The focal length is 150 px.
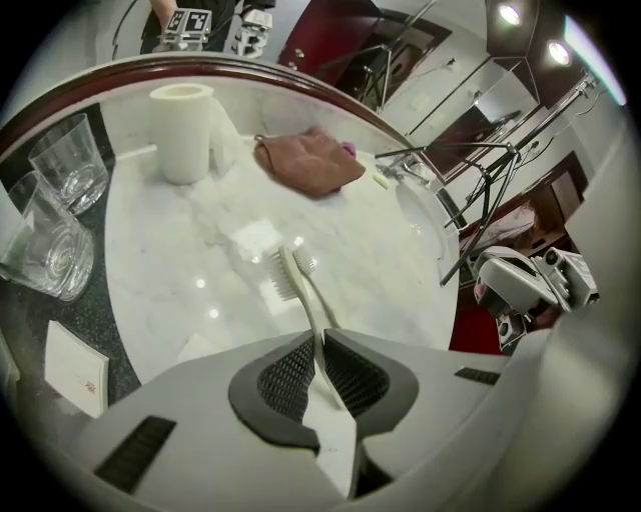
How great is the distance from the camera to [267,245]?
0.545 feet

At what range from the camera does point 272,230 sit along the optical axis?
0.582 ft

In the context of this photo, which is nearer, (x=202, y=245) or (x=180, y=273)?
(x=180, y=273)

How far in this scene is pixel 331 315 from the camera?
0.164 metres

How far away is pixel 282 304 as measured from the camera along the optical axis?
0.481 ft

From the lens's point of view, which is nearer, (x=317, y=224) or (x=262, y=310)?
(x=262, y=310)

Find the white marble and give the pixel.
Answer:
(170, 261)

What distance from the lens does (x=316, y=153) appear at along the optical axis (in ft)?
0.788

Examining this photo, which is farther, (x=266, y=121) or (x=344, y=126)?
(x=344, y=126)

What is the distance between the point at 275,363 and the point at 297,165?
0.805ft

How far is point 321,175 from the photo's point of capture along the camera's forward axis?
0.732ft

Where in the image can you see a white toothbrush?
[300,291]

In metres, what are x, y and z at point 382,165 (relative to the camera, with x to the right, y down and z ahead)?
(0.262, -0.350, 0.522)

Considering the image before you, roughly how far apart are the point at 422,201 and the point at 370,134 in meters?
0.438

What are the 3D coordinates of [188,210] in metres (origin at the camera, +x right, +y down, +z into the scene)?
(-0.142, -0.048, 0.136)

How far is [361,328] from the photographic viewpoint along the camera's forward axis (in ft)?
0.570

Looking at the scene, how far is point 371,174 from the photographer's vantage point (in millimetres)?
415

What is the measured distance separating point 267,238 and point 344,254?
0.354ft

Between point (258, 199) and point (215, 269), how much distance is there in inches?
4.18
